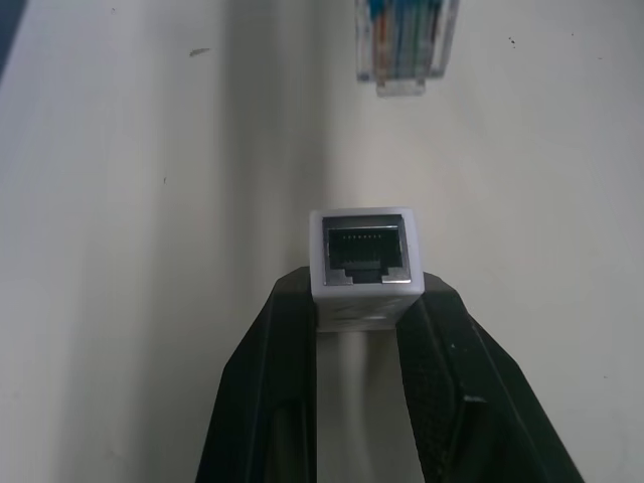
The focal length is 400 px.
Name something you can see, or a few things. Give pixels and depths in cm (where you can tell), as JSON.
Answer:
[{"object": "clear plug", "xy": [400, 45]}, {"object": "white coupler", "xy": [365, 268], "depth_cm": 7.7}]

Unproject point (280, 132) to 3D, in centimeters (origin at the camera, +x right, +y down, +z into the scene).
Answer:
(-1.3, -3.3, 11.9)

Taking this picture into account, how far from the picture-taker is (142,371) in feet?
0.307

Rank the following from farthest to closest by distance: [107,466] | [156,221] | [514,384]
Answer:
[156,221]
[107,466]
[514,384]

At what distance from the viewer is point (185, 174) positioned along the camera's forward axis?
0.370 feet

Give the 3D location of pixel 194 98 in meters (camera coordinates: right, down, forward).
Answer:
(-0.040, -0.045, 0.123)

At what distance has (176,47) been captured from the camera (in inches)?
5.11

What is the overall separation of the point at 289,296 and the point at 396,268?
0.86 inches

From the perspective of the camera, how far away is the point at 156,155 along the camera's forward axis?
0.377 ft

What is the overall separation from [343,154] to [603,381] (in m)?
0.087

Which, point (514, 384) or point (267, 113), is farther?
point (267, 113)

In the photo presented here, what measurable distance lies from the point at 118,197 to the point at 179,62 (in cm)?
5.1

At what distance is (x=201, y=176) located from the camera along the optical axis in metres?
0.113

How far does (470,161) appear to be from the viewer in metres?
0.113

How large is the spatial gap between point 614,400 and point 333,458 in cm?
6.6

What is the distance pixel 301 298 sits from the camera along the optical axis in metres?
0.078

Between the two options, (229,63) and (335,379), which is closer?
(335,379)

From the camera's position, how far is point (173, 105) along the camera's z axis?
4.79 inches
